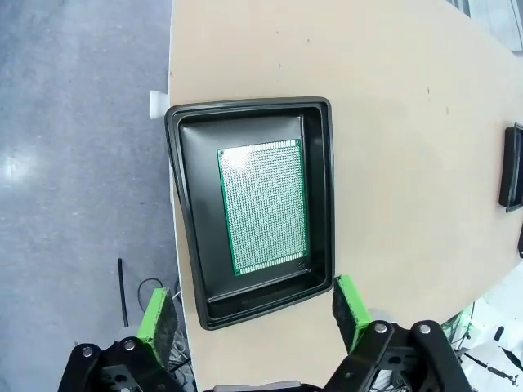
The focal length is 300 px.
Q1. What length does the thin green circuit board at <260, 175> have?
A1. It comes to about 117 mm.

Q2. Estimate the real-world distance between the thin green circuit board at <260, 175> and the shallow black plastic tray at <200, 130>.
A2. They're about 67 mm apart.

Q3. How much distance separates the camera from the thin green circuit board at <260, 175>?
A3. 263 mm from the camera.

